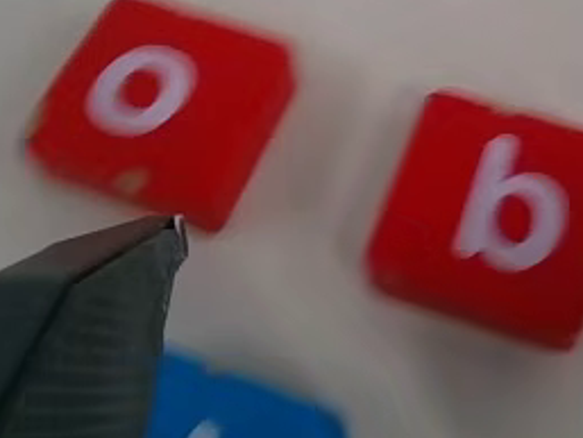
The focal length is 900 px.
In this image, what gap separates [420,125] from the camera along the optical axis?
134 millimetres

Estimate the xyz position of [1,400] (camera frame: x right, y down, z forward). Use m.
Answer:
(-0.020, 0.013, 0.067)

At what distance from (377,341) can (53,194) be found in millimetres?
56

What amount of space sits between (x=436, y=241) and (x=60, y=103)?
0.210ft

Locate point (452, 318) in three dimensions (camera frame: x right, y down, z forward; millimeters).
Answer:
(23, 14, 127)

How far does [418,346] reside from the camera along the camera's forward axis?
0.426 feet

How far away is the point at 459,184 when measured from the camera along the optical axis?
0.128 meters

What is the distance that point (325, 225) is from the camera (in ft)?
0.464

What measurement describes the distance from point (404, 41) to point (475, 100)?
0.076 ft

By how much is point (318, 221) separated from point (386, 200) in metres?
0.016

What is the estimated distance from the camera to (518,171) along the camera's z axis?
0.127 m

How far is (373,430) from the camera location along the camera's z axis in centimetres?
12.6

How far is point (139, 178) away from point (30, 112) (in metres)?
0.028

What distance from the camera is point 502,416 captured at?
123 millimetres

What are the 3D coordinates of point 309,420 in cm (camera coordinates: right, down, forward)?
(0.3, 2.6, 11.7)

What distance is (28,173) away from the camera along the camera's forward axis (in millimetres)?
150

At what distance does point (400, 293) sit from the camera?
0.425 ft
